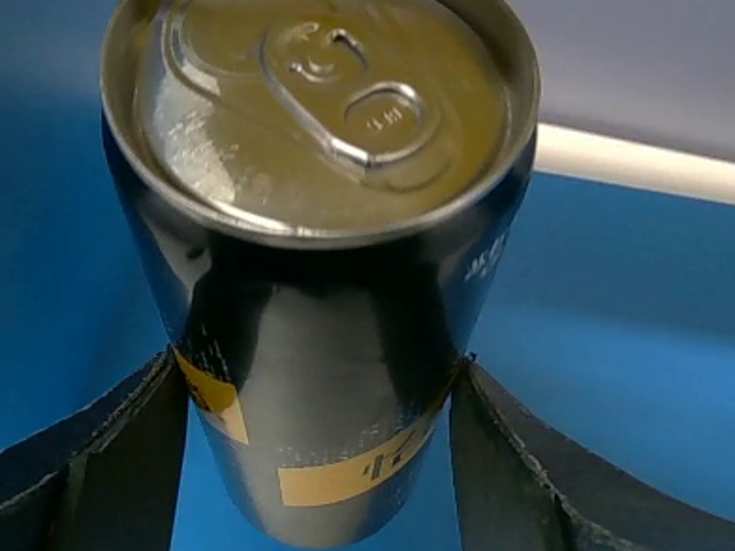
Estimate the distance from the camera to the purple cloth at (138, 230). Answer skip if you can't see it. skip
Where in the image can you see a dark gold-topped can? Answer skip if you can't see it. (316, 188)
